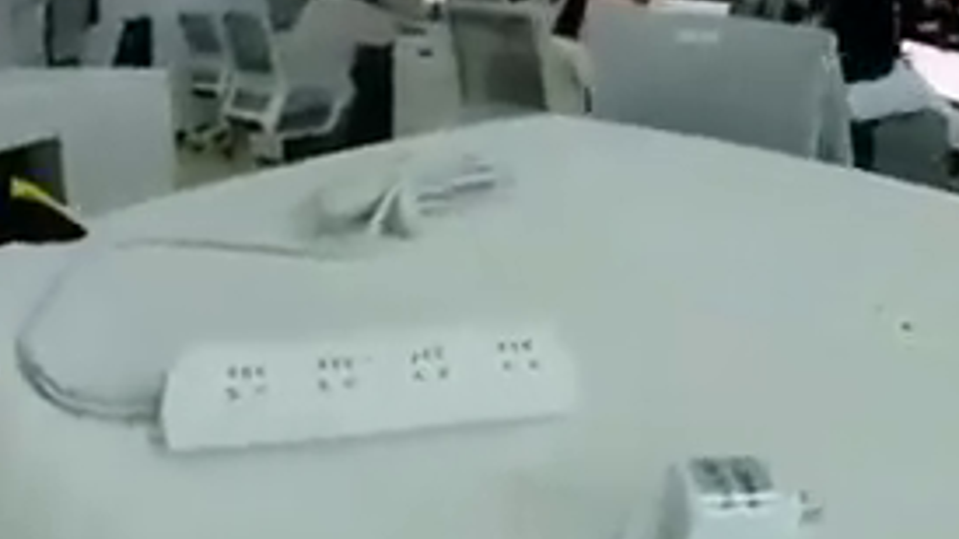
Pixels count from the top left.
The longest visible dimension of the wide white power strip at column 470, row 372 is 20.6 cm.
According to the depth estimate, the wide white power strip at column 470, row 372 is 35.9 cm from the camera.
